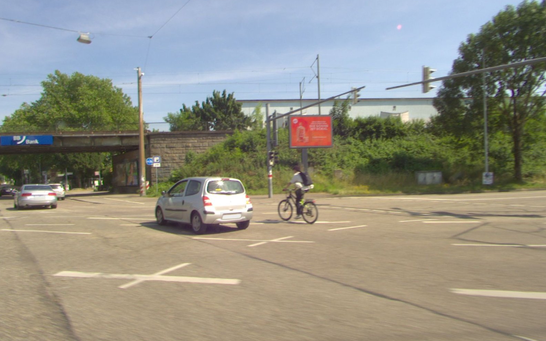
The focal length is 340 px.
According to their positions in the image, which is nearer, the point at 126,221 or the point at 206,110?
the point at 126,221

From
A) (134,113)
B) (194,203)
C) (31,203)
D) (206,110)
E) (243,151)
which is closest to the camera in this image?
(194,203)

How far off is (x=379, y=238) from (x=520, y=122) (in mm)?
27285

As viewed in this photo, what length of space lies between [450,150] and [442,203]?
20869mm

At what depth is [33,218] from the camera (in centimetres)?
1199

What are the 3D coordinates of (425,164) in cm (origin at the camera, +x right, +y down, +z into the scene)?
(1435, -50, 3203)

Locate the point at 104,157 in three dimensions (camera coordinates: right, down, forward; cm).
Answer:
(-3326, -239, 6626)

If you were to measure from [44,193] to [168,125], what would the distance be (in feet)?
60.3

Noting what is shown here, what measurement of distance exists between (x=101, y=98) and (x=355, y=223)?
218 feet

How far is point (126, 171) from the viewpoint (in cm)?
3980

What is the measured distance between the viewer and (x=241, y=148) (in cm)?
3355

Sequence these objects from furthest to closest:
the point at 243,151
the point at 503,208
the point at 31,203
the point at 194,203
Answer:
the point at 243,151 → the point at 31,203 → the point at 503,208 → the point at 194,203

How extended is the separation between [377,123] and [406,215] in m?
25.2

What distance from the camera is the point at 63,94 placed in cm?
6899

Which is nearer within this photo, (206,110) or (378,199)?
(378,199)

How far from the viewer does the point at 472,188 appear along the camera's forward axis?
25006 mm

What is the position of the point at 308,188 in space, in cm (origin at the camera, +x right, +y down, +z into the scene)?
(111, 55, 1060)

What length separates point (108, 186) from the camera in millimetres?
50860

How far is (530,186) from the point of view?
25.1 metres

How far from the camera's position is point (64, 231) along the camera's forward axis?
8.81 metres

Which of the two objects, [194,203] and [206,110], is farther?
[206,110]

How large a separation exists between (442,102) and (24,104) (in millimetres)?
78050

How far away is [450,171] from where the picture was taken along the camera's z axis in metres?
29.3
